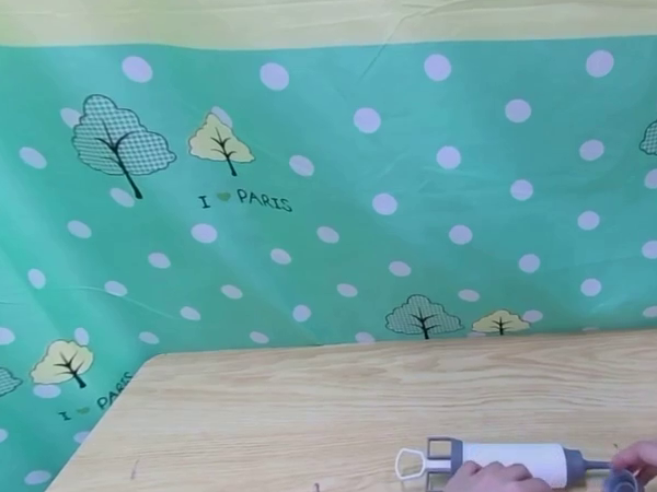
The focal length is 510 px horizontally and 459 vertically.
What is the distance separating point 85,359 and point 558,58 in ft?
2.25

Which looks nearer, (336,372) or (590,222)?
(590,222)

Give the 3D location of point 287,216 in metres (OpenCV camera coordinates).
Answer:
(-0.046, -0.038, 0.620)

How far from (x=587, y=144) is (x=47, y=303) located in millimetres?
660

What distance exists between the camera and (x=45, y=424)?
73.9cm

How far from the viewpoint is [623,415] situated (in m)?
0.51

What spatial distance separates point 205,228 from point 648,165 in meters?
0.52

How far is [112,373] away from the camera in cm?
77.9

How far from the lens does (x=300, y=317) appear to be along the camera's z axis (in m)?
0.73

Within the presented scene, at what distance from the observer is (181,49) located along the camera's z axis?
0.54 metres

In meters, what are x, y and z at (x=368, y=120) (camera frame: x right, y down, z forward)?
(0.040, -0.140, 0.518)

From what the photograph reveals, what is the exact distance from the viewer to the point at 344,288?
671mm

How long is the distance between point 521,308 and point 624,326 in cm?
14.8

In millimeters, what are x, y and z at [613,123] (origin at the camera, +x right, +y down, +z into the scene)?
(295, -143, 486)

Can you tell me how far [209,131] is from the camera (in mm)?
590

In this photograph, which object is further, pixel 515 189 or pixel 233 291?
pixel 233 291

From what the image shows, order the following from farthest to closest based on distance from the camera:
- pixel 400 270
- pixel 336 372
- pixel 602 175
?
pixel 336 372 → pixel 400 270 → pixel 602 175

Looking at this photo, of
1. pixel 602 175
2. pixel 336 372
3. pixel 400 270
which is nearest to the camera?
pixel 602 175

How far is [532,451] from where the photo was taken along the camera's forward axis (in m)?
0.47

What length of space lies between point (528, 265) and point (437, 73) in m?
0.27

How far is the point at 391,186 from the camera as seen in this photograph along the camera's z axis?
21.76 inches

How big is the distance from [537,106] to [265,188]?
0.32 m

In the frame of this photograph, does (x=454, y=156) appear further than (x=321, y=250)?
No
